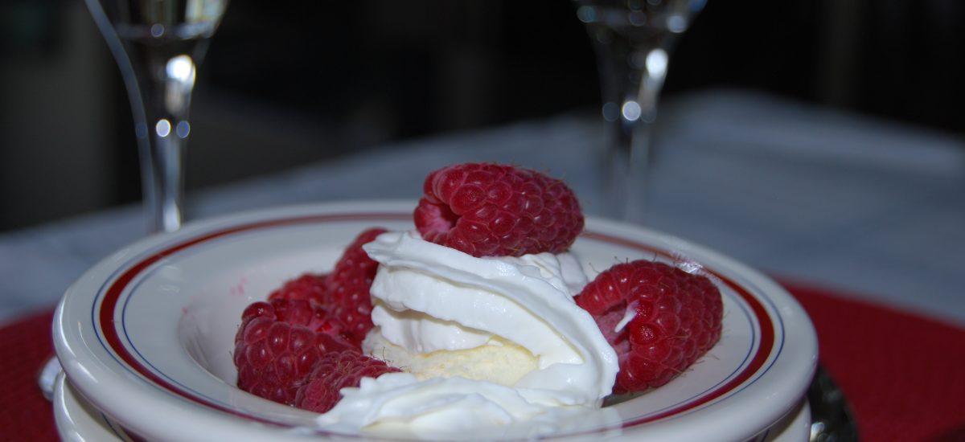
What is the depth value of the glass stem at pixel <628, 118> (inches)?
13.8in from the camera.
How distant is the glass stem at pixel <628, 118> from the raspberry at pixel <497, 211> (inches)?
Close to 5.3in.
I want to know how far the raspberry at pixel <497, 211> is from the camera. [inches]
Depth: 8.7in.
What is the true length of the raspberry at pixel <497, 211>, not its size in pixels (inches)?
Estimated 1.0in.
